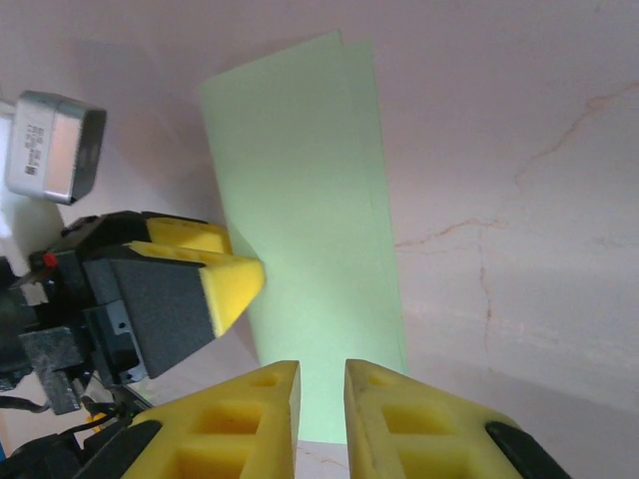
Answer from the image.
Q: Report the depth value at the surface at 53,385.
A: About 16.0 cm
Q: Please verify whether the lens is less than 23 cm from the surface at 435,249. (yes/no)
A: Yes
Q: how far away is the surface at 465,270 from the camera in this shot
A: About 14.6 cm
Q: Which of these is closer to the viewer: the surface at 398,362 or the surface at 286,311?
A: The surface at 398,362
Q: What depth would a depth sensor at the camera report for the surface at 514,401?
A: About 14.6 cm
